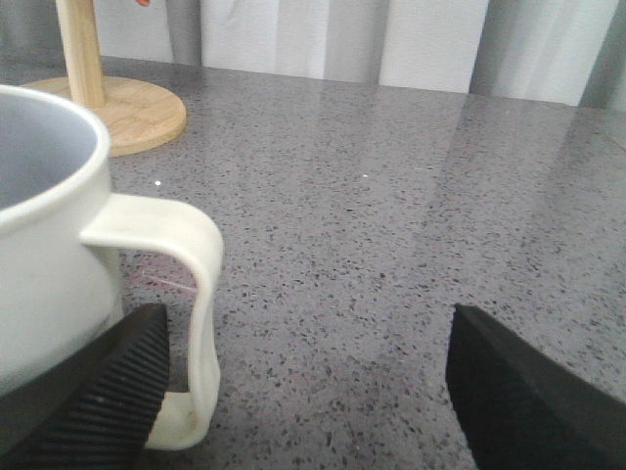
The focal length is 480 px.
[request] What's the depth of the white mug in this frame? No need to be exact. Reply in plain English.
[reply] The white mug lies at roughly 9 cm from the camera.
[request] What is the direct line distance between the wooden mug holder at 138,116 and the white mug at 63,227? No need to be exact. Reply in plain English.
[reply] The distance of the wooden mug holder at 138,116 from the white mug at 63,227 is about 26 cm.
